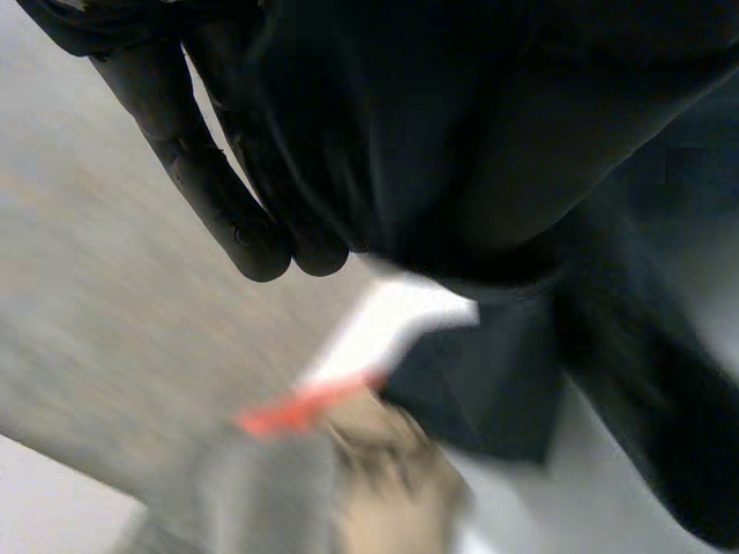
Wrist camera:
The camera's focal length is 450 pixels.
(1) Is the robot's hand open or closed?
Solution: Hard to tell from this view
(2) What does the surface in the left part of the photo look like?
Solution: It is a plain, blurry grey-beige surface.
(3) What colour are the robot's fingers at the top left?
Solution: Black
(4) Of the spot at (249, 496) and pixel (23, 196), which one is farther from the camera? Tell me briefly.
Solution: Probably pixel (23, 196).
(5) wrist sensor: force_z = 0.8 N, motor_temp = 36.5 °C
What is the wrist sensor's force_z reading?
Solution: The force_z reading is 0.8 N.
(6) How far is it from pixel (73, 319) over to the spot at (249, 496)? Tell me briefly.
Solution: 42 cm or so.
